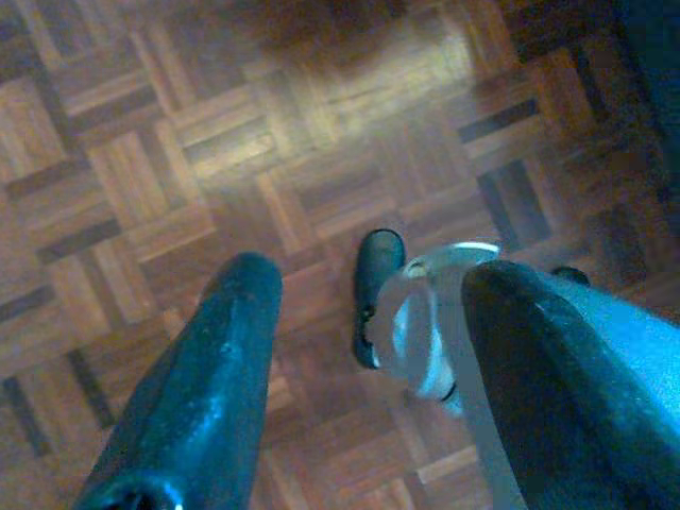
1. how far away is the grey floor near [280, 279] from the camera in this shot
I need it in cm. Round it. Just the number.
Not in this picture.
2. Give a pixel on the parquet floor, and its distance along the optical axis in cm.
[213, 158], 63 centimetres
3. Give an estimate of the distance between the point at [117, 151] and the point at [466, 171]. I need it in cm. Round it. Just the number.
52
